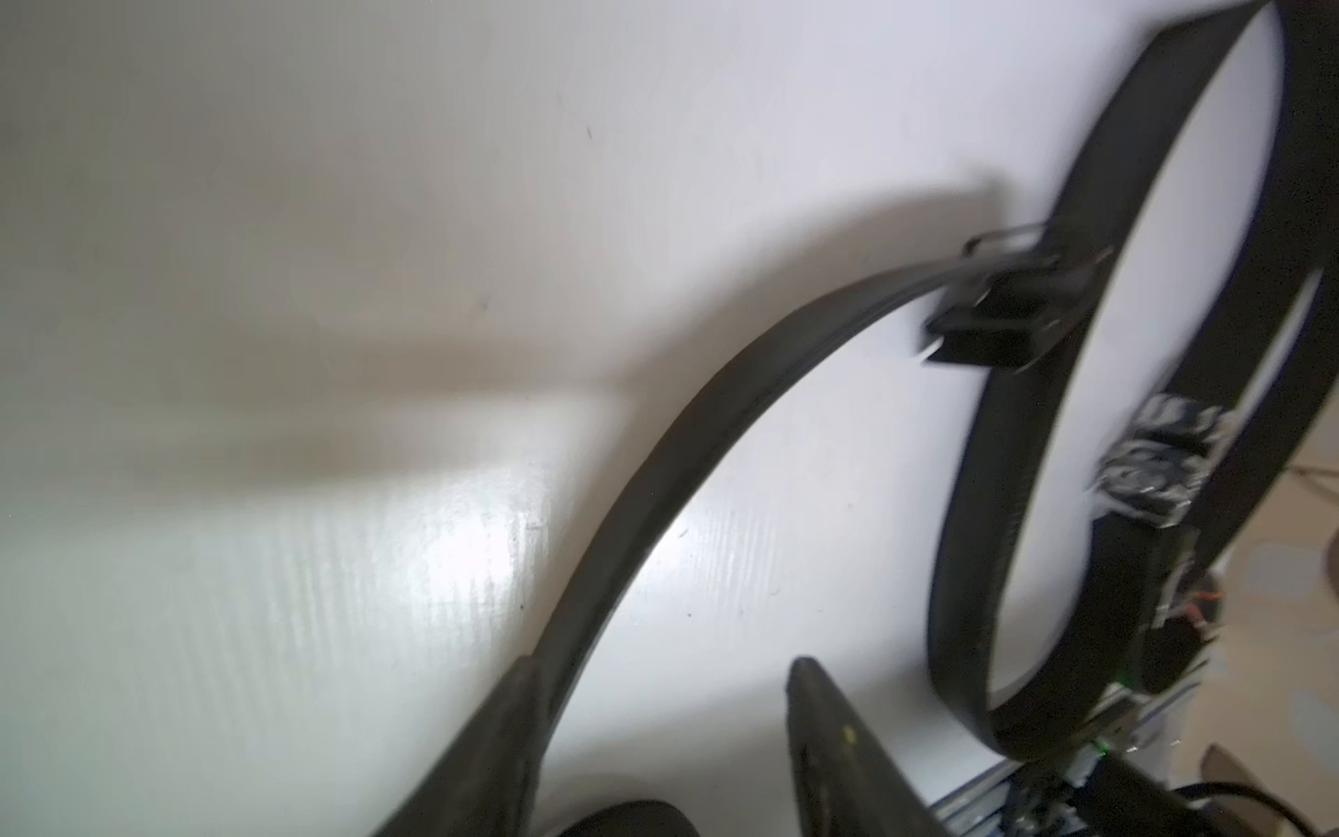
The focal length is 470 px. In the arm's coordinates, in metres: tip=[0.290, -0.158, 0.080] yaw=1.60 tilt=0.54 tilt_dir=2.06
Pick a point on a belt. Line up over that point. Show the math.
Belt: pixel (1192, 466)
Where the gripper would land: (572, 539)
Error right in the image ~ 0.362 m
Error up in the image ~ -0.024 m, ignoring height (the point only appears above the landing spot because of the viewpoint)
Image right, in the arm's axes = (cos(yaw), sin(yaw)) = (cos(1.60), sin(1.60)) = (-0.029, 1.000)
Image up, in the arm's axes = (-sin(yaw), cos(yaw)) = (-1.000, -0.029)
Move = error right * image right + error up * image up = 0.362 * (-0.029, 1.000) + (-0.024) * (-1.000, -0.029) = (0.014, 0.363) m
Goal = tip + move = (0.290, -0.158) + (0.014, 0.363) = (0.304, 0.205) m
Distance to move = sqrt(0.014**2 + 0.363**2) = 0.363 m
Already lined up (within 0.02 m)? 0.363 >= 0.02, so no
